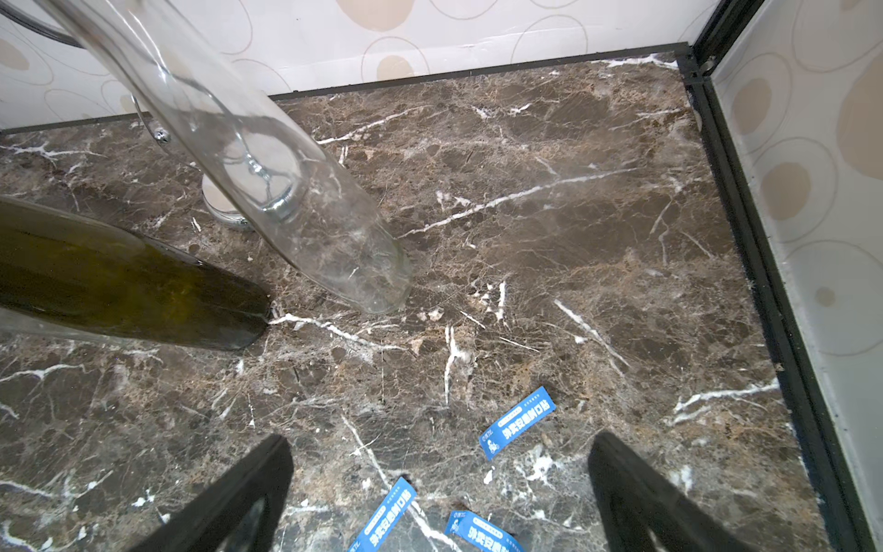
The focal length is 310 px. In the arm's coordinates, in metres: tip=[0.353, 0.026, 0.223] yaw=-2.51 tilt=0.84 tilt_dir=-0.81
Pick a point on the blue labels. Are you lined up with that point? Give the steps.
Blue labels: at (517, 422)
Where the gripper would land if lowered vertically: (474, 418)
Error right in the picture ≈ 0.040 m
Error up in the picture ≈ -0.002 m
Picture right, in the arm's axes = (cos(yaw), sin(yaw)) = (cos(-2.51), sin(-2.51)) = (-0.807, -0.590)
Picture up, in the arm's axes = (-sin(yaw), cos(yaw)) = (0.590, -0.807)
Move = error right · picture right + error up · picture up = 0.040 · (-0.807, -0.590) + (-0.002) · (0.590, -0.807) = (-0.033, -0.022) m
Goal = tip + move = (0.353, 0.026) + (-0.033, -0.022) = (0.320, 0.004) m
Distance to move = √((-0.033)² + (-0.022)²) = 0.040 m
Lined up (within 0.02 m)? 0.040 ≥ 0.02, so no
